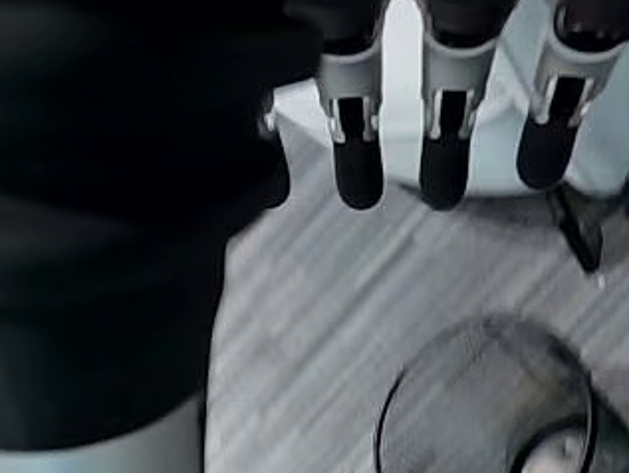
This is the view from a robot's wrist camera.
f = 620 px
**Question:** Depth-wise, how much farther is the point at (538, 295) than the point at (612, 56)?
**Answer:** Just about 72.4 cm.

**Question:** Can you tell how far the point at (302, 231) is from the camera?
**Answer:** Approximately 133.1 cm.

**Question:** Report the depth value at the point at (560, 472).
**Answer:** I'd say 68.5 cm.

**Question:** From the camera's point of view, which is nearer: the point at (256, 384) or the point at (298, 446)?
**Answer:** That would be the point at (298, 446).

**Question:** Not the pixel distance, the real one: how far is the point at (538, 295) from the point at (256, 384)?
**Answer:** Around 54.7 cm, point to point.

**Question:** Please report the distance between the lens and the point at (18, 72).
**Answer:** Its depth is about 4.3 cm.

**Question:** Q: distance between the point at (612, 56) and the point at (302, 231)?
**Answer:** Straight line: 119.9 cm.

